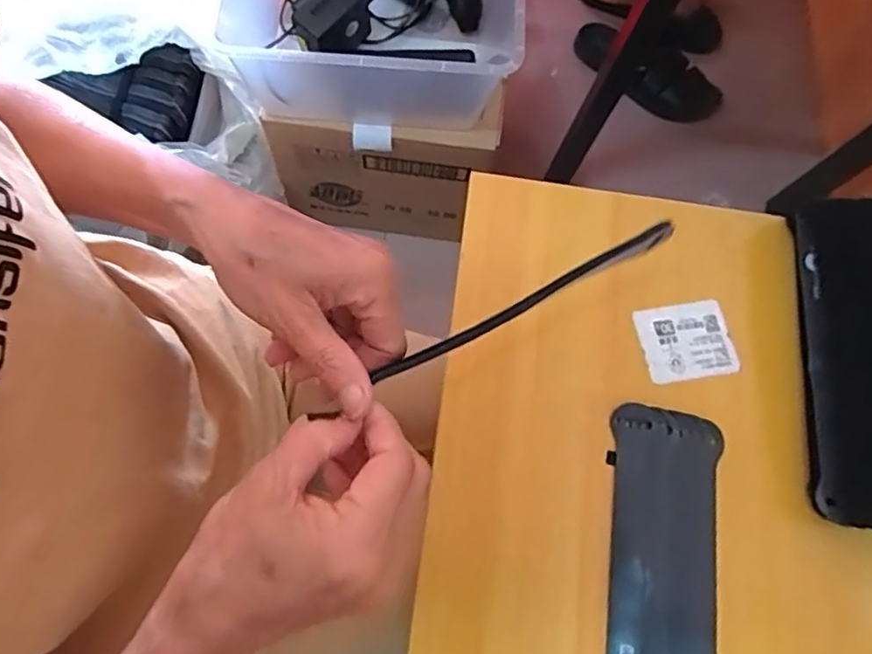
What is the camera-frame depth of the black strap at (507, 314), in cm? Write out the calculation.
Edges: (370, 384), (673, 227)
Real size across the line of sight ~ 16.5 cm
Size in the image = sqrt((673 - 370)**2 + (384 - 227)**2) = 341 px
Focal length ~ 620 px
Distance from the camera = focal length * real size / size in the image = 620 * 16.5 / 341 = 30.0 cm
